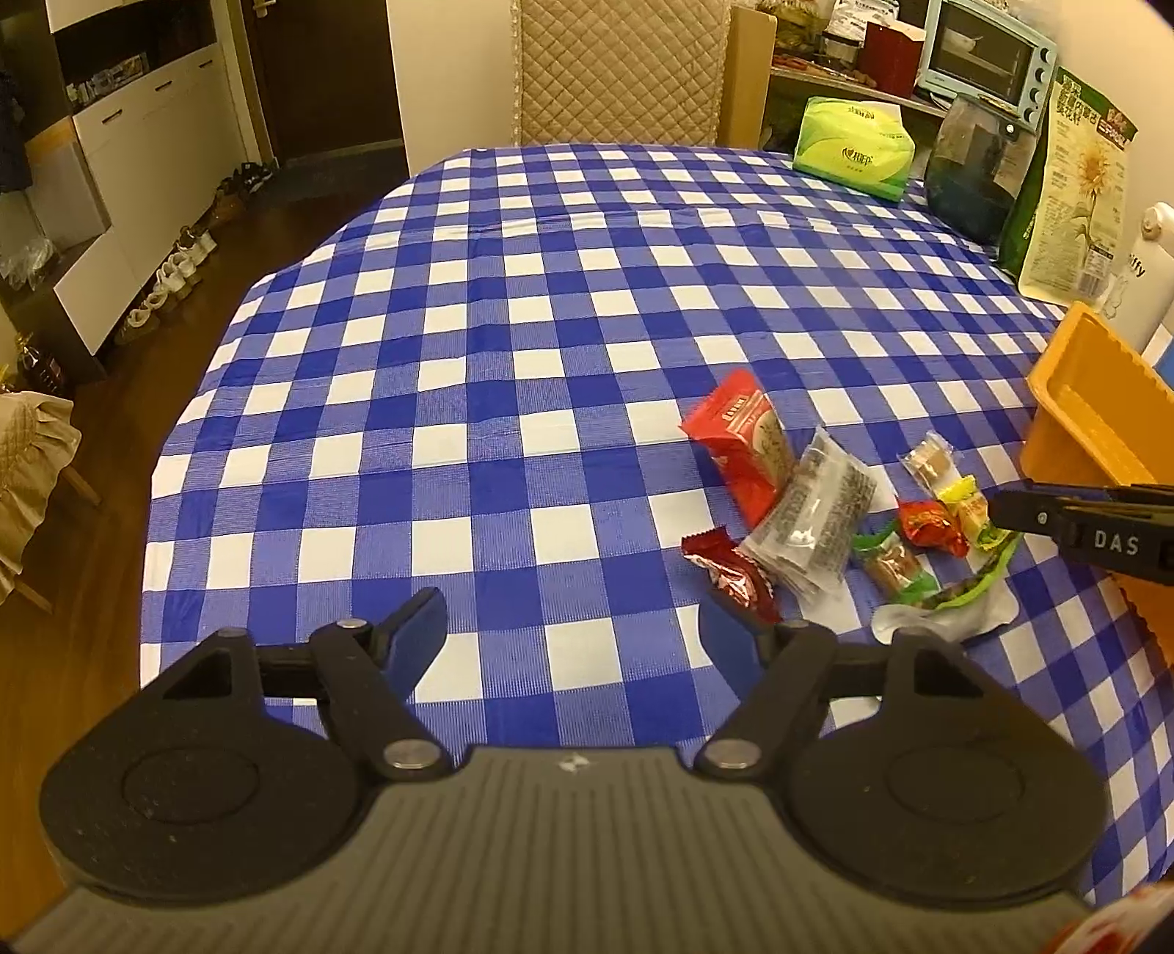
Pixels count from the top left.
Q: If the wrist camera were rolled a half turn about its viewing axis before the shot, which side of the small red candy located at (932, 525) would the red packet located at (742, 439) appear on, left or right? Format: JSON
A: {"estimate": "right"}
Q: Does the green tissue pack need a smaller clear spot on the shelf than the red packet located at (742, 439) before the robot sets it down? Format: JSON
A: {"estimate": "no"}
Q: Suppose a calibration error shifted a marker from the red packet located at (742, 439) to the small red candy located at (932, 525). In which direction is the shift, left or right? Format: JSON
A: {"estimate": "right"}
Q: The green tissue pack would vanish from the frame earliest under a pan in which direction, left or right? Format: JSON
A: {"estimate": "left"}
Q: In normalised coordinates running from -1 at the left edge to +1 at the right edge, is the green tissue pack's horizontal coordinate positive or negative? Format: JSON
A: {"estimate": "positive"}
Q: If this photo were flipped upside down, would the dark jar appear below the small red candy located at (932, 525)? Format: JSON
A: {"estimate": "yes"}
